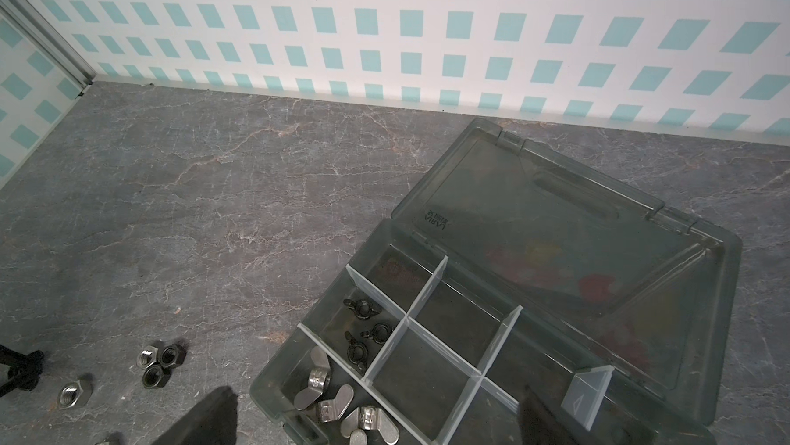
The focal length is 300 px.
* **the shiny nut seen at [76, 392] depth along approach from the gripper tips:** 143 mm
* **the shiny nut seen at [76, 392] sideways distance from gripper:** Left 315 mm
